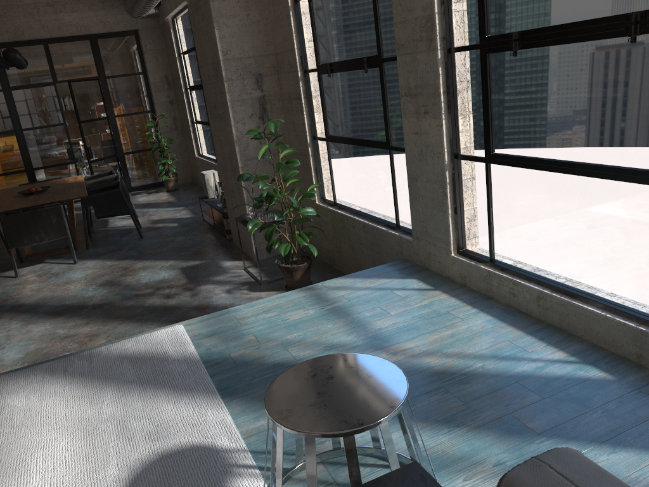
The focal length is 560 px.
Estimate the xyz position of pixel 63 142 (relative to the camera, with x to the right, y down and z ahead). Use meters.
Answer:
(-5.11, -1.97, 11.02)

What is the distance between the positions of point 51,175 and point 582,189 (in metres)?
10.7

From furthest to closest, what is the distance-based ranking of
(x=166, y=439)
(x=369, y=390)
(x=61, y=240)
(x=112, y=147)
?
(x=112, y=147), (x=61, y=240), (x=166, y=439), (x=369, y=390)

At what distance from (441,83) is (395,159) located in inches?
35.1

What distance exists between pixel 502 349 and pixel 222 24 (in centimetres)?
422

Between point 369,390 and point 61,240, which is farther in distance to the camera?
point 61,240

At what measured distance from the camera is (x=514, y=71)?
2.87 meters

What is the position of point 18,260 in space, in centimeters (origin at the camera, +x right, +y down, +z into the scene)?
(-408, 23, 749)

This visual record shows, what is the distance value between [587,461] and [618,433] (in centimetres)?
127

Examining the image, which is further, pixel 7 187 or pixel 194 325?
pixel 7 187

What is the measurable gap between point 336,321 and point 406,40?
1.82 m

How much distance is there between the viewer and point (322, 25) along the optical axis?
4.75 metres

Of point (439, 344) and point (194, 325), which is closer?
point (439, 344)

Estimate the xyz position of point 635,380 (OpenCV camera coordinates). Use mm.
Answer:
(1321, 581, 2389)

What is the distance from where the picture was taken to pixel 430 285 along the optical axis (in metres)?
3.67

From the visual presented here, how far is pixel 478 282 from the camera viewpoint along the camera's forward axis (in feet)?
11.4

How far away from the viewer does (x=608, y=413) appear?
86.9 inches

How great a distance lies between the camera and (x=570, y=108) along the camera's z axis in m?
2.61

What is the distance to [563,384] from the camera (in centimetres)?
243

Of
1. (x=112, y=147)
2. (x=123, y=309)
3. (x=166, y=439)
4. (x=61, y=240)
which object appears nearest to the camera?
(x=166, y=439)

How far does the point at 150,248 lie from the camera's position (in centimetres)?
723

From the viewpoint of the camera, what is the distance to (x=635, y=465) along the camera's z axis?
1924 mm

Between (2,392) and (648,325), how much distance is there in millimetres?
3232
